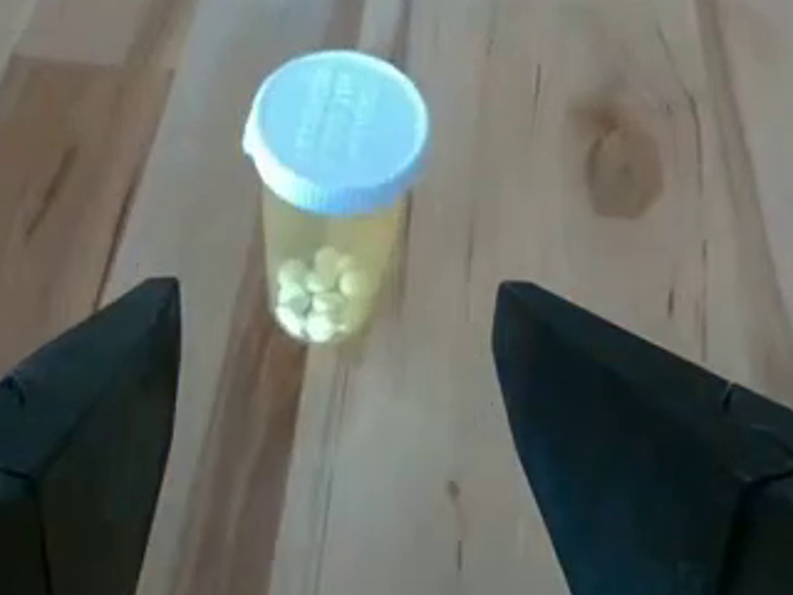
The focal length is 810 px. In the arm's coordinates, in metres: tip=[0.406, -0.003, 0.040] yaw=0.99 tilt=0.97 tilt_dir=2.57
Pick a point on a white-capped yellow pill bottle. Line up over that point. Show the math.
White-capped yellow pill bottle: at (338, 120)
Spot straight below the gripper: (339, 436)
Error right in the image ≈ -0.001 m
Error up in the image ≈ 0.028 m
Image right, in the arm's axes = (cos(yaw), sin(yaw)) = (cos(0.99), sin(0.99)) = (0.549, 0.836)
Image up, in the arm's axes = (-sin(yaw), cos(yaw)) = (-0.836, 0.549)
Move = error right × image right + error up × image up = -0.001 × (0.549, 0.836) + 0.028 × (-0.836, 0.549) = (-0.024, 0.015) m
Goal = tip + move = (0.406, -0.003) + (-0.024, 0.015) = (0.382, 0.012) m
Length of the move = √((-0.024)² + 0.015²) = 0.028 m
Already lined up (within 0.02 m)? 0.028 ≥ 0.02, so no
